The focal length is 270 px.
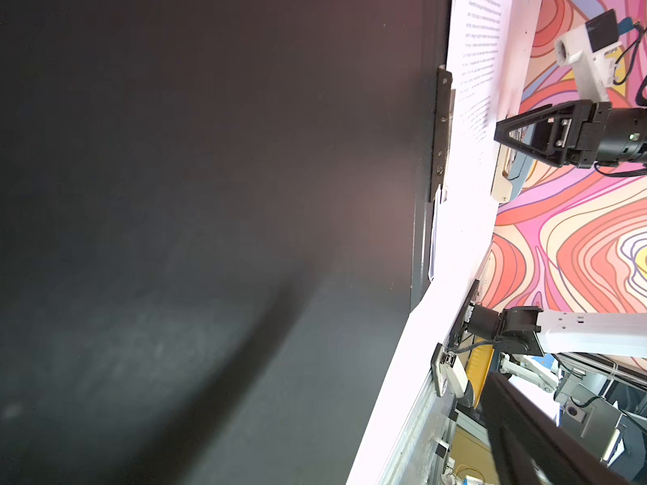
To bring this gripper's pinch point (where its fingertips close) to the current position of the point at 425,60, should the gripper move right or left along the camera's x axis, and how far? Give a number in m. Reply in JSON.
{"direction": "right", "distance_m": 0.050}

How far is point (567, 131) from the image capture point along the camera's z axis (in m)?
0.287

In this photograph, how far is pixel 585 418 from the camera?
0.792 meters

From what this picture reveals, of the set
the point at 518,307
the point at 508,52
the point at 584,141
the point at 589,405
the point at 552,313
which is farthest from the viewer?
the point at 589,405

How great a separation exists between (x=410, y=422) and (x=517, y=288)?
62.0 cm

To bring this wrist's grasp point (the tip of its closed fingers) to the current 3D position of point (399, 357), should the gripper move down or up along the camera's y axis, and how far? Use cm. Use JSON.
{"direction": "down", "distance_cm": 6.3}

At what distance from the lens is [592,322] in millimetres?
426

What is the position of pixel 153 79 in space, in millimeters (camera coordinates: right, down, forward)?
(-33, -30, 55)

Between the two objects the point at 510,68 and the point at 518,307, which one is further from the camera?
the point at 518,307

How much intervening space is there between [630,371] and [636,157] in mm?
716

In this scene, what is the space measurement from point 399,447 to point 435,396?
6.84 inches

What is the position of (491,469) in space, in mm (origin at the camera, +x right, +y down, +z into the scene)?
(1243, 1569, 1922)

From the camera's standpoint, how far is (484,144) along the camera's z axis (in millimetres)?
371

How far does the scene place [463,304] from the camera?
57.9 centimetres

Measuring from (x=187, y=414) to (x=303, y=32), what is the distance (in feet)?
0.342

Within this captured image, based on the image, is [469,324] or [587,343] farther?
[469,324]

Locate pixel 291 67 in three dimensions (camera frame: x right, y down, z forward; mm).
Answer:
(-8, -44, 73)

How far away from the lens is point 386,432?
0.307 metres

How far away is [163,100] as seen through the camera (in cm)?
5.7

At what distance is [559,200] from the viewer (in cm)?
64.1

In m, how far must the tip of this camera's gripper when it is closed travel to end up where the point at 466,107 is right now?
0.282

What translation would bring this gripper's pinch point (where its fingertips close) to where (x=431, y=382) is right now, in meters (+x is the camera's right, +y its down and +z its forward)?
(0.187, 0.184, 0.380)

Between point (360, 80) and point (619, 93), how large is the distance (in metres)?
0.761

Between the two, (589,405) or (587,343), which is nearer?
(587,343)

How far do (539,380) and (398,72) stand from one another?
1.611m

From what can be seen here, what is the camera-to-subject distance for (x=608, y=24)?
269mm

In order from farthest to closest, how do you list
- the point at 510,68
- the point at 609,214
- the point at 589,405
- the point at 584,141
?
the point at 589,405, the point at 609,214, the point at 510,68, the point at 584,141
